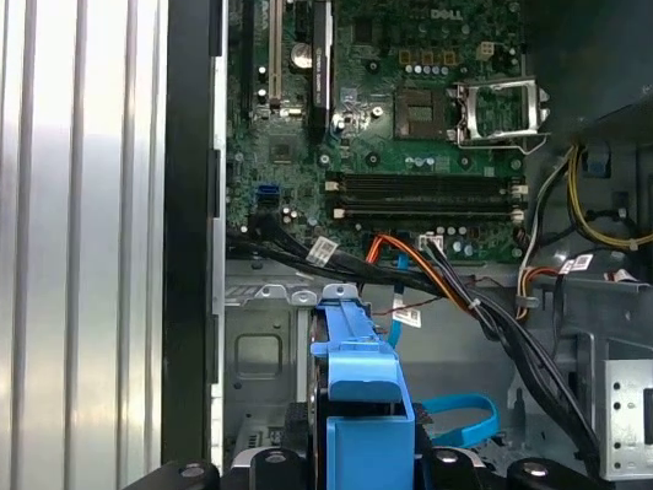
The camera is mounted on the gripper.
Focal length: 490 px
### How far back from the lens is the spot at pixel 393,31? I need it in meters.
0.390 m

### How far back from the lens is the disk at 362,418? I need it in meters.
0.119 m

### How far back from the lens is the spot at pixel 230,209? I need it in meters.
0.373 m

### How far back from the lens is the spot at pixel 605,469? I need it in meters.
0.247 m

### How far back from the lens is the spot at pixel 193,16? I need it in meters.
0.220 m

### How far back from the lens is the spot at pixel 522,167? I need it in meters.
0.397 m

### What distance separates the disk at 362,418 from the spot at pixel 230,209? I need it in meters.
0.276 m

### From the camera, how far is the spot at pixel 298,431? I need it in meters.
0.135 m

